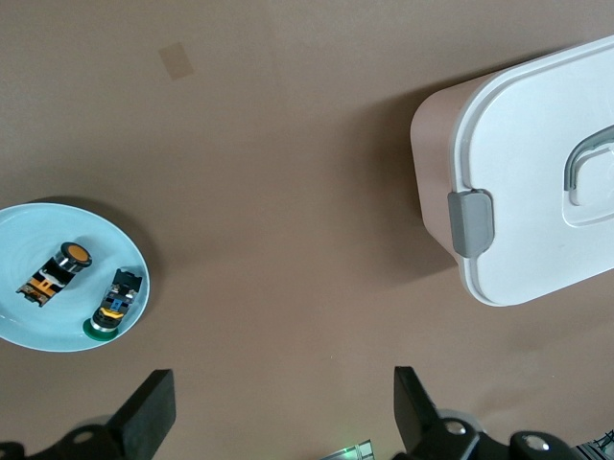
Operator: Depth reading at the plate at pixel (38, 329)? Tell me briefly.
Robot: It's 43.6 cm away.
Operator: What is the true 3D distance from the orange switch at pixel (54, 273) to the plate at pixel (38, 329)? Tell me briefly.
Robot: That's roughly 10.7 cm.
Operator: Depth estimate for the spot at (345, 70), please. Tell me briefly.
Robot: It's about 40.5 cm away.
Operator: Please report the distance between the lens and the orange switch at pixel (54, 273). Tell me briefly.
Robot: Depth: 38.0 cm.
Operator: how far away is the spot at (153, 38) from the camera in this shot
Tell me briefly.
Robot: Around 35.6 cm.
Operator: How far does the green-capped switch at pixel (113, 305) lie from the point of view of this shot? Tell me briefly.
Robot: The green-capped switch at pixel (113, 305) sits about 41.0 cm away.
